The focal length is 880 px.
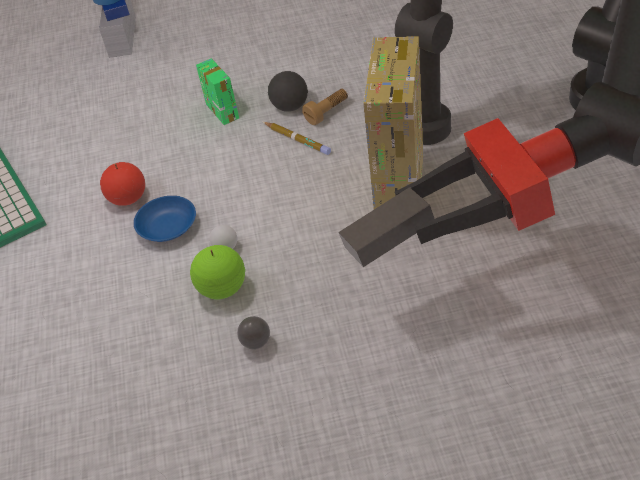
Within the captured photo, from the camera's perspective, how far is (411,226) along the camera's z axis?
1082mm

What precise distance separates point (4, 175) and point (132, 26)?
0.435m

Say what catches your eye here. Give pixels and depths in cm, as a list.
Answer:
- ball [223,236]: 124.6 cm
- marker [299,138]: 141.4 cm

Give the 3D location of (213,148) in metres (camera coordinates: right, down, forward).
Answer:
(-0.174, -0.149, 1.438)

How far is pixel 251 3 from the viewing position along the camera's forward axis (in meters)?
1.729

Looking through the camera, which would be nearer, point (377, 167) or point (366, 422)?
point (366, 422)

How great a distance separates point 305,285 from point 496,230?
0.924ft

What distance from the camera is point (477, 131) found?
1.122 m

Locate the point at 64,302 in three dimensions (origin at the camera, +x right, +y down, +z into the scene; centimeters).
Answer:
(-36.1, 8.8, 124.3)

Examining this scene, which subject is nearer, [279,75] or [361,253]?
[361,253]

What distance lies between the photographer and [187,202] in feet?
4.357

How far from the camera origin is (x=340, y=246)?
1257 mm

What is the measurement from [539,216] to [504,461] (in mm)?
290

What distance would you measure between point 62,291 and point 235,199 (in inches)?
11.38

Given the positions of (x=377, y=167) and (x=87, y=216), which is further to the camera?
(x=87, y=216)

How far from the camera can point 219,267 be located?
1.168m

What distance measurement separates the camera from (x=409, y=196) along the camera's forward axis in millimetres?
1100

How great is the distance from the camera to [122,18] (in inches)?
63.79
